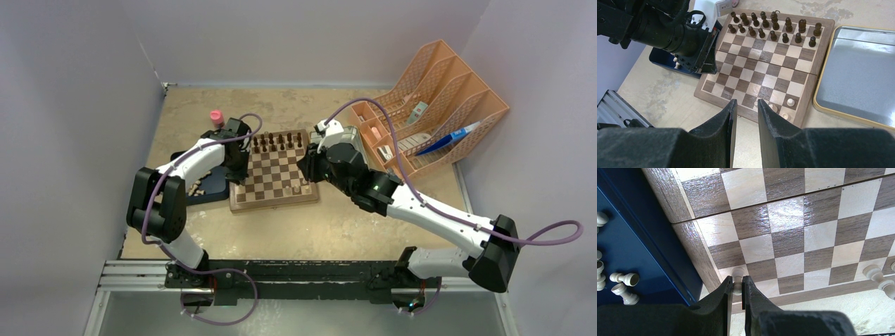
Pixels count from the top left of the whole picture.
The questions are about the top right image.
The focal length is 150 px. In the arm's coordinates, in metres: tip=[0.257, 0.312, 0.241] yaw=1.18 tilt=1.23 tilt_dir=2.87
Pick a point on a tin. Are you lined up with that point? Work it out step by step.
Tin: at (857, 66)
Spot straight below the gripper: (779, 121)
Offset right in the image ≈ 0.178 m
Offset up in the image ≈ 0.112 m
Image right, in the arm's axes = (cos(yaw), sin(yaw)) = (cos(1.18), sin(1.18)) = (0.381, 0.925)
Image up, in the arm's axes = (-sin(yaw), cos(yaw)) = (-0.925, 0.381)
Move = offset right * image right + offset up * image up = 0.178 * (0.381, 0.925) + 0.112 * (-0.925, 0.381) = (-0.036, 0.207) m
New position = tip + move = (0.257, 0.312) + (-0.036, 0.207) = (0.221, 0.519) m
Length of the move = sqrt((-0.036)^2 + 0.207^2) = 0.210 m
Lined up (within 0.02 m)? 0.210 >= 0.02, so no
